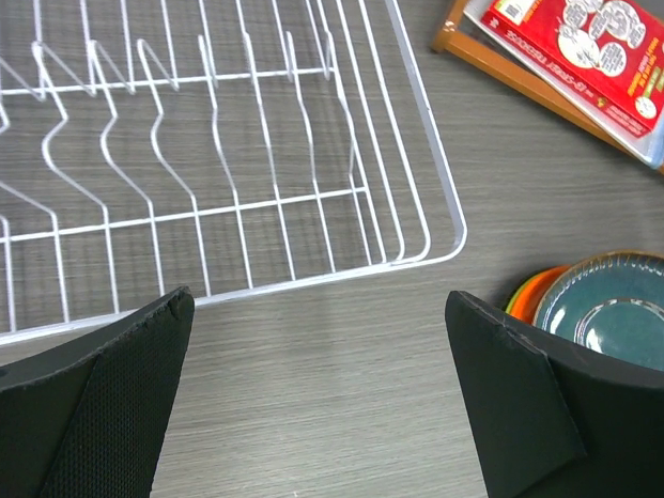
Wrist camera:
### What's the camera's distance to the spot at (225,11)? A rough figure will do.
Roughly 0.37 meters.

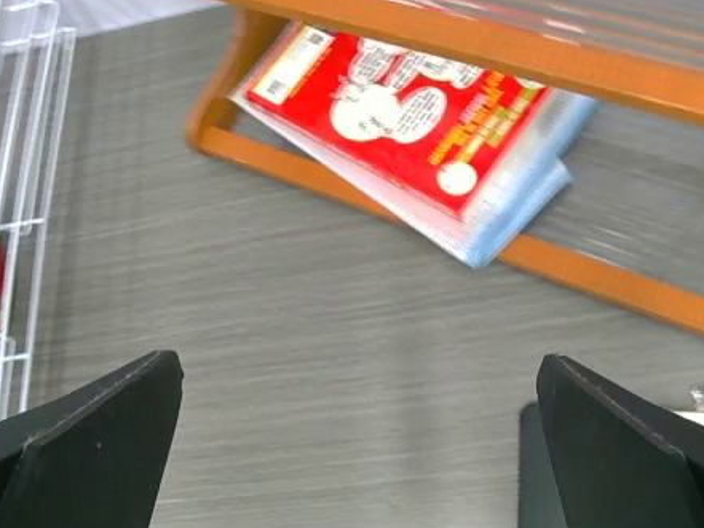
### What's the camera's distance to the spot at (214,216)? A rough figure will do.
Roughly 0.48 meters.

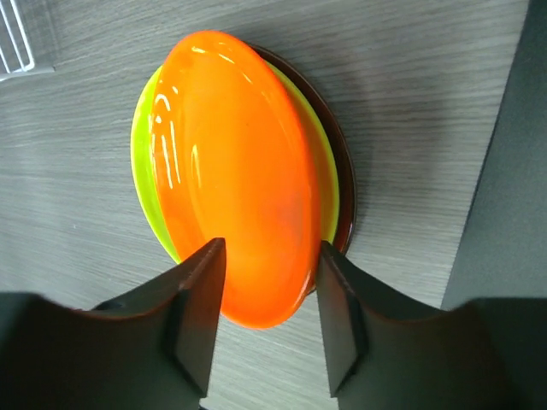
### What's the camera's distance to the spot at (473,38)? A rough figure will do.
Roughly 0.13 meters.

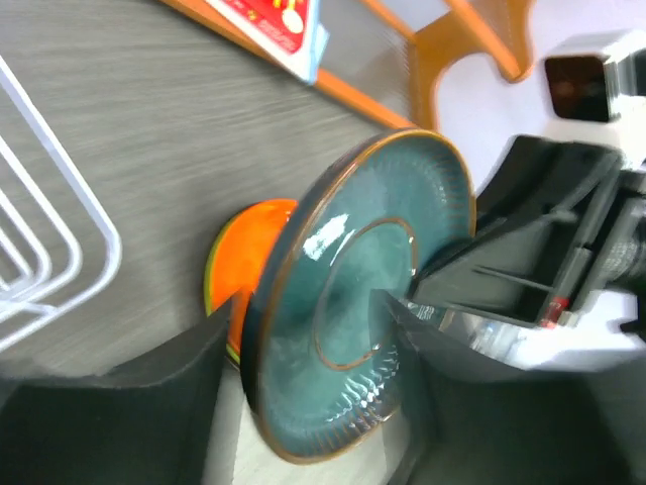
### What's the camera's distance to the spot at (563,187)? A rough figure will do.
Roughly 0.20 meters.

